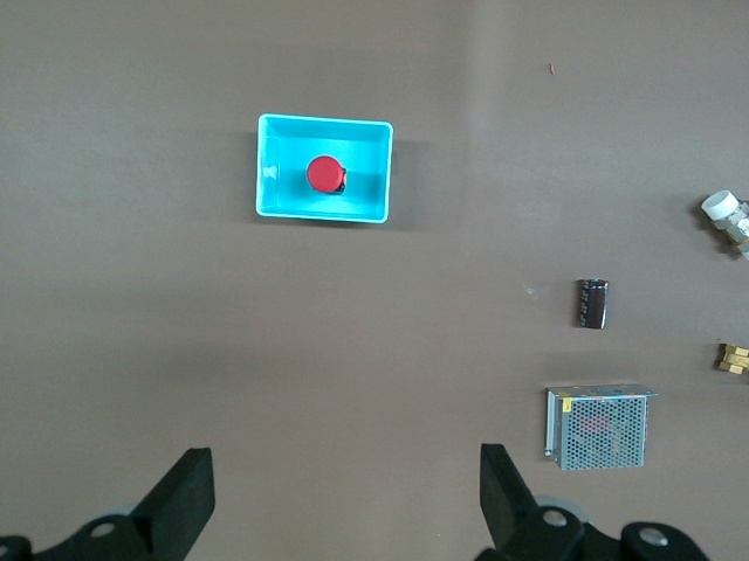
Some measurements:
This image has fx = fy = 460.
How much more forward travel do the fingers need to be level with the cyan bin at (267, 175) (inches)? 14.4
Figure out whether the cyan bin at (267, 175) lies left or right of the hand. left
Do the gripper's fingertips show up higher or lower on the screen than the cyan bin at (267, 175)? lower
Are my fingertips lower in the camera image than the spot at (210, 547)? no
